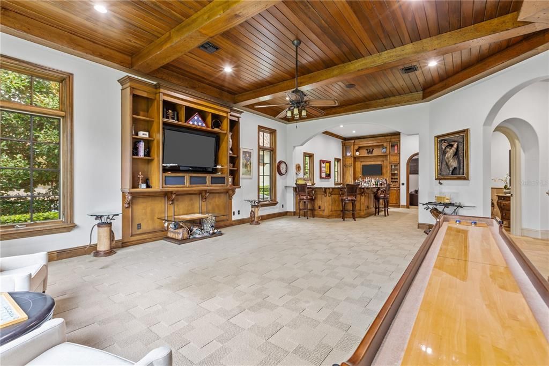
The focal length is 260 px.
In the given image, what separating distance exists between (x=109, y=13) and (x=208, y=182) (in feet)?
11.2

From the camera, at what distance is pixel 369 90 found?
609 centimetres

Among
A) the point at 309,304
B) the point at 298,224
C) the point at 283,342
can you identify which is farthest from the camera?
the point at 298,224

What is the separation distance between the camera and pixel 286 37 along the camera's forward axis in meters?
3.79

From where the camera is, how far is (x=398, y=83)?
18.6 feet

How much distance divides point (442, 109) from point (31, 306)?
23.3 feet

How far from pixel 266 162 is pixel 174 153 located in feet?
11.1

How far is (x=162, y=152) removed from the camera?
4.82m

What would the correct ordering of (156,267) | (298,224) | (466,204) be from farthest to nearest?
(298,224) → (466,204) → (156,267)

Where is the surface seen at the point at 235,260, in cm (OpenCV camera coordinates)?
(-58, 114, 381)

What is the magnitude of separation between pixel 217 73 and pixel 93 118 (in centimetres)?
236

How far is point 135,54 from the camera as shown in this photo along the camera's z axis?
4414mm

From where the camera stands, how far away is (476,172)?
512 cm

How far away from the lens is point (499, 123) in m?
5.30

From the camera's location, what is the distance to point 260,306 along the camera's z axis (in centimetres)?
244

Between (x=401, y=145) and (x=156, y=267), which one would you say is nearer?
(x=156, y=267)

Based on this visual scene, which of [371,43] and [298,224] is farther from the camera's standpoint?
[298,224]

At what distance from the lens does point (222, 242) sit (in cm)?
495

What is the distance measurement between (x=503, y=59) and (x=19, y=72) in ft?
24.2

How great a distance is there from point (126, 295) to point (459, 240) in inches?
124

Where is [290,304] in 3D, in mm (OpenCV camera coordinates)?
(156, 1160, 2467)

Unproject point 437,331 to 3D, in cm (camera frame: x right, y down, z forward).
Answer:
(52, 47, 82)

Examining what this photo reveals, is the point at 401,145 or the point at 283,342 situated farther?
the point at 401,145
